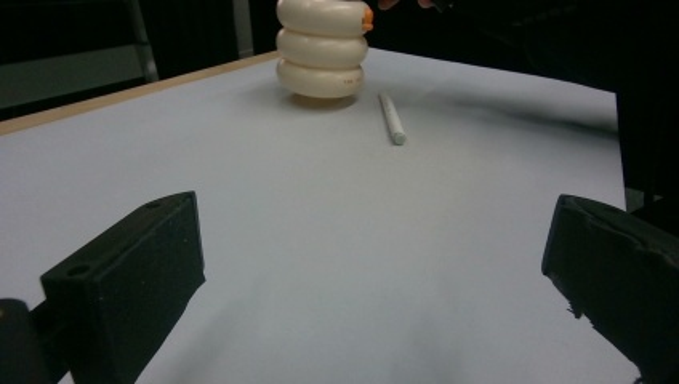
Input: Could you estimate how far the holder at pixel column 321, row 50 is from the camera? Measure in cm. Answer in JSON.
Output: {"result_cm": 36.3}
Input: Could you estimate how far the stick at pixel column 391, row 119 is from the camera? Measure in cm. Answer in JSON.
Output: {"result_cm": 36.9}
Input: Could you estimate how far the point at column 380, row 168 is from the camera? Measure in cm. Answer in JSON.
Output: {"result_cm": 30.3}
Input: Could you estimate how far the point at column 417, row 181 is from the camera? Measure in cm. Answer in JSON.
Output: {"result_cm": 28.7}
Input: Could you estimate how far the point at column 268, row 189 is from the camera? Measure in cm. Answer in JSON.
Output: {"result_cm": 27.0}
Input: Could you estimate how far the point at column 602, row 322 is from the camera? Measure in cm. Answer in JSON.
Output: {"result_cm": 7.4}
